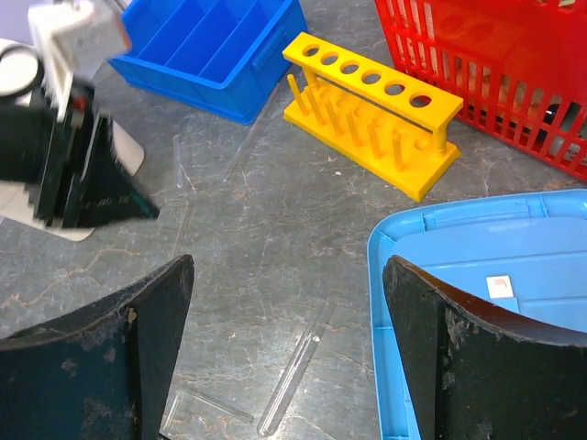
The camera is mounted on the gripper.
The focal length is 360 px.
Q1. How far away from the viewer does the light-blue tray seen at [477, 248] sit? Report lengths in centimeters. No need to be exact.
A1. Depth: 36 centimeters.

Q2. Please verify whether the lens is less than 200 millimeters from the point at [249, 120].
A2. no

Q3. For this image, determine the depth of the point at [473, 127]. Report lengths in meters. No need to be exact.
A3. The camera is 0.42 meters from the point at [473, 127].

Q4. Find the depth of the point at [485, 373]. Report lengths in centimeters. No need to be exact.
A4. It's 7 centimeters away.

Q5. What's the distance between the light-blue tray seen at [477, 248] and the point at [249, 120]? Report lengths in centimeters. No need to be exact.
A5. Best guess: 36 centimeters.

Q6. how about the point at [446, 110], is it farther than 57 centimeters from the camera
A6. no

